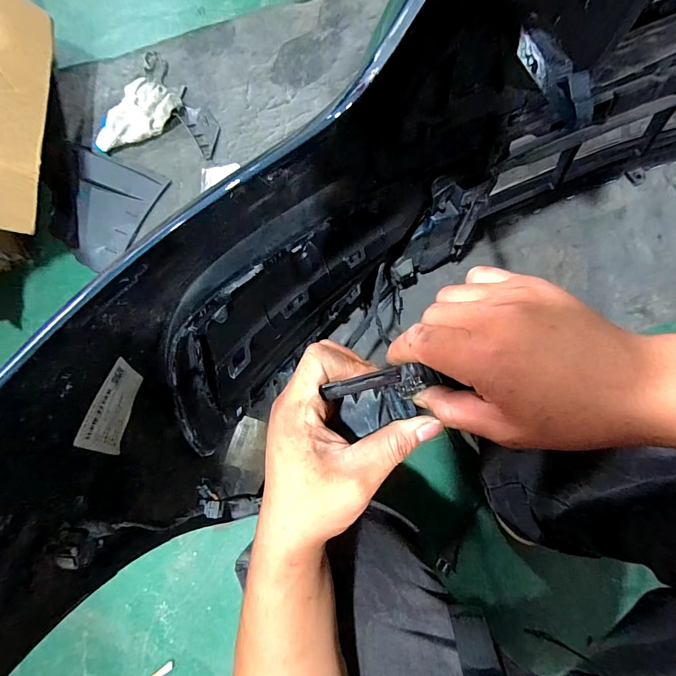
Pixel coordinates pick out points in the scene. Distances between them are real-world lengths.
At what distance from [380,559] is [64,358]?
0.315 metres

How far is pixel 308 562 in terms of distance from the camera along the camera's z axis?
239mm

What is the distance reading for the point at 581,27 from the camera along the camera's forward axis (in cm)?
29.2

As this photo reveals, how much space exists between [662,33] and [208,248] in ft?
1.602

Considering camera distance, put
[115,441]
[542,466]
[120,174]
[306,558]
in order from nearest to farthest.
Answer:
[306,558]
[115,441]
[542,466]
[120,174]

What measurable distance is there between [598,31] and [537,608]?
0.784 m

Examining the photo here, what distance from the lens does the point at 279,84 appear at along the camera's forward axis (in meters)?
0.725

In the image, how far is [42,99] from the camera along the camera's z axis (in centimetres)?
60.5

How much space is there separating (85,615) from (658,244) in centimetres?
122.9

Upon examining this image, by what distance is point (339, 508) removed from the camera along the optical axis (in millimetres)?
221

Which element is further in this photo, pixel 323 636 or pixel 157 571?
pixel 157 571

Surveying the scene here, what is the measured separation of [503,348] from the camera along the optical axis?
182 millimetres

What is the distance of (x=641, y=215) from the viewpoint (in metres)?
0.684

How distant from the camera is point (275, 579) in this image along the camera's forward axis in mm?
235

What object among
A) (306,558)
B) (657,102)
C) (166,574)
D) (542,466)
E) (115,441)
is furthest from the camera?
(166,574)

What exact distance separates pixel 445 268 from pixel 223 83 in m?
0.575

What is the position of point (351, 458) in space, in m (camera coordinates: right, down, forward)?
(0.008, 0.076, 0.229)

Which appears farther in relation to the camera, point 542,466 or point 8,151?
point 8,151

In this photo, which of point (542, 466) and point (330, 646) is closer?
point (330, 646)

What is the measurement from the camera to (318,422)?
8.88 inches

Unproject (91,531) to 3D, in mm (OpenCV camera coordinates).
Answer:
(-190, 149, 280)

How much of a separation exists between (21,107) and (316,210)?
566 mm

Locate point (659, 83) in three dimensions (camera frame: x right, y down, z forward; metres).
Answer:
(0.444, -0.351, 0.500)
